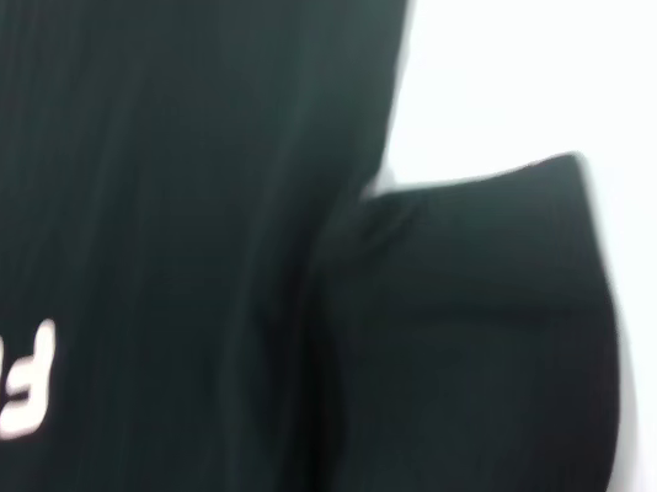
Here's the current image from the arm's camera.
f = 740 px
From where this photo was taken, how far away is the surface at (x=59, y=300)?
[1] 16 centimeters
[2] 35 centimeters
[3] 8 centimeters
2
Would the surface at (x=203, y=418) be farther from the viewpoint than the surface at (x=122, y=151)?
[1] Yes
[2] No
2
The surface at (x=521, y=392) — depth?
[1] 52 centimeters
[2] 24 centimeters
2
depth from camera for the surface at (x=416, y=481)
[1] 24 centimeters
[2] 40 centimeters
1
